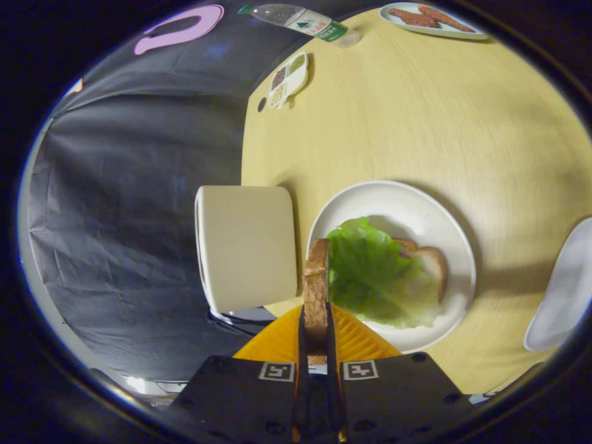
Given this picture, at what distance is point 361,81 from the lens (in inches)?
8.56

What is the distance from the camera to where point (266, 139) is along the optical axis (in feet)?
1.551

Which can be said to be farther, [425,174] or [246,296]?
[246,296]

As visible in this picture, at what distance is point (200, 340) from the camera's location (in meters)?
0.846

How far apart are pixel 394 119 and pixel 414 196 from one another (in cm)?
11.8

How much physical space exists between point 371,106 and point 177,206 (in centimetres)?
77.7

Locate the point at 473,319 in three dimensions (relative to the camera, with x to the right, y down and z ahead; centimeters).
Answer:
(16.8, 10.8, 11.4)

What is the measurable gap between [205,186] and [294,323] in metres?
0.252

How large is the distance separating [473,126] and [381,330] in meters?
0.280

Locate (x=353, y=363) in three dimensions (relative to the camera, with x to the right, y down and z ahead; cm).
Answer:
(2.2, 6.8, 6.2)

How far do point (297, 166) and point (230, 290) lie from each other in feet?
0.870

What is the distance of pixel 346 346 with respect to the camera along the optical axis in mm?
83

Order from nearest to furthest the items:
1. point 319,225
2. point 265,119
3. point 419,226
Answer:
point 419,226, point 319,225, point 265,119

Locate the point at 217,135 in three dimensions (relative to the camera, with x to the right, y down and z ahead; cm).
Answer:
(-33.5, -40.8, 72.6)

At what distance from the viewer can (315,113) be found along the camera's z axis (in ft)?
1.015

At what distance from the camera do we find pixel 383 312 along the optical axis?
0.499 ft

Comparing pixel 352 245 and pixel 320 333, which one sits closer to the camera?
pixel 320 333

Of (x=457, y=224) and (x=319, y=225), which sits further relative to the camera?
(x=319, y=225)

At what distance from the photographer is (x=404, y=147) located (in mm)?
184

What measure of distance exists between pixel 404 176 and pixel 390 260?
0.105 metres

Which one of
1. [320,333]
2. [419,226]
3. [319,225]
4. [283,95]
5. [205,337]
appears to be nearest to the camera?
[320,333]

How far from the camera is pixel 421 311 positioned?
0.447 feet

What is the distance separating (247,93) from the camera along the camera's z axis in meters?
0.648
